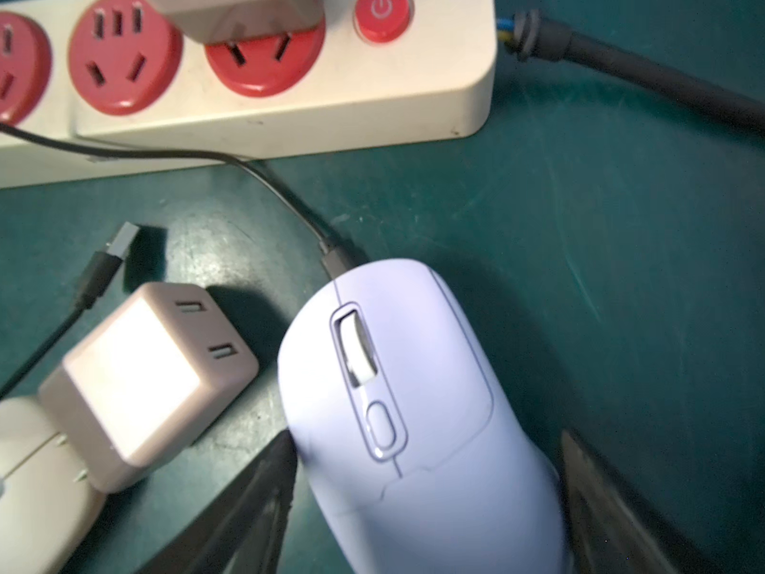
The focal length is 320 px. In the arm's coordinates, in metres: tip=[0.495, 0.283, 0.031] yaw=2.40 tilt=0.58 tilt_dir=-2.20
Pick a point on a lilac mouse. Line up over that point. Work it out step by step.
Lilac mouse: pixel (407, 398)
Going straight down, the gripper lands at: (420, 457)
Error right in the image ≈ -0.002 m
Error up in the image ≈ 0.020 m
Image right, in the arm's axes = (cos(yaw), sin(yaw)) = (cos(2.40), sin(2.40)) = (-0.737, 0.675)
Image up, in the arm's axes = (-sin(yaw), cos(yaw)) = (-0.675, -0.737)
Move = error right × image right + error up × image up = -0.002 × (-0.737, 0.675) + 0.020 × (-0.675, -0.737) = (-0.012, -0.016) m
Goal = tip + move = (0.495, 0.283) + (-0.012, -0.016) = (0.483, 0.267) m
Length of the move = √((-0.012)² + (-0.016)²) = 0.02000 m
Lined up to begin with (within 0.02 m)? 0.02000 ≥ 0.02, so no
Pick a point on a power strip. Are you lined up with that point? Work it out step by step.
Power strip: pixel (278, 125)
Going straight down, the gripper lands at: (420, 457)
Error right in the image ≈ -0.045 m
Error up in the image ≈ 0.095 m
Image right, in the arm's axes = (cos(yaw), sin(yaw)) = (cos(2.40), sin(2.40)) = (-0.737, 0.675)
Image up, in the arm's axes = (-sin(yaw), cos(yaw)) = (-0.675, -0.737)
Move = error right × image right + error up × image up = -0.045 × (-0.737, 0.675) + 0.095 × (-0.675, -0.737) = (-0.031, -0.100) m
Goal = tip + move = (0.495, 0.283) + (-0.031, -0.100) = (0.464, 0.183) m
Length of the move = √((-0.031)² + (-0.100)²) = 0.105 m
Lined up (within 0.02 m)? 0.105 ≥ 0.02, so no
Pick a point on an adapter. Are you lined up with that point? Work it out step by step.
Adapter: pixel (239, 20)
Going straight down, the gripper lands at: (420, 457)
Error right in the image ≈ -0.048 m
Error up in the image ≈ 0.113 m
Image right, in the arm's axes = (cos(yaw), sin(yaw)) = (cos(2.40), sin(2.40)) = (-0.737, 0.675)
Image up, in the arm's axes = (-sin(yaw), cos(yaw)) = (-0.675, -0.737)
Move = error right × image right + error up × image up = -0.048 × (-0.737, 0.675) + 0.113 × (-0.675, -0.737) = (-0.041, -0.116) m
Goal = tip + move = (0.495, 0.283) + (-0.041, -0.116) = (0.454, 0.167) m
Length of the move = √((-0.041)² + (-0.116)²) = 0.123 m
Lined up (within 0.02 m)? 0.123 ≥ 0.02, so no
